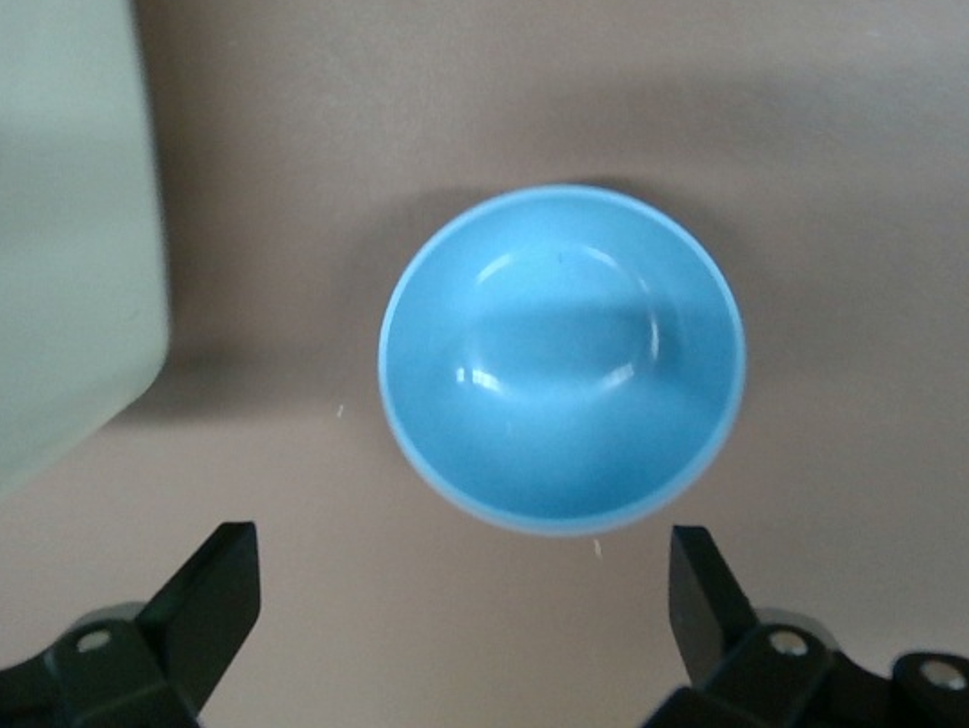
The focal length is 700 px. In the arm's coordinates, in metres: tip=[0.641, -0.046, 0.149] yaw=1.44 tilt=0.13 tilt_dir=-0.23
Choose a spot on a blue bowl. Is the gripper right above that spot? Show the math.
Blue bowl: pixel (563, 353)
Where the gripper would land: (488, 371)
Gap right in the picture ~ 0.033 m
Gap up in the picture ~ 0.007 m
Picture right, in the arm's axes = (cos(yaw), sin(yaw)) = (cos(1.44), sin(1.44)) = (0.130, 0.991)
Picture up, in the arm's axes = (-sin(yaw), cos(yaw)) = (-0.991, 0.130)
Move = gap right * picture right + gap up * picture up = 0.033 * (0.130, 0.991) + 0.007 * (-0.991, 0.130) = (-0.003, 0.034) m
Target = tip + move = (0.641, -0.046) + (-0.003, 0.034) = (0.638, -0.012) m
Distance to move = sqrt((-0.003)**2 + 0.034**2) = 0.034 m
Lined up (within 0.02 m)? 0.034 >= 0.02, so no
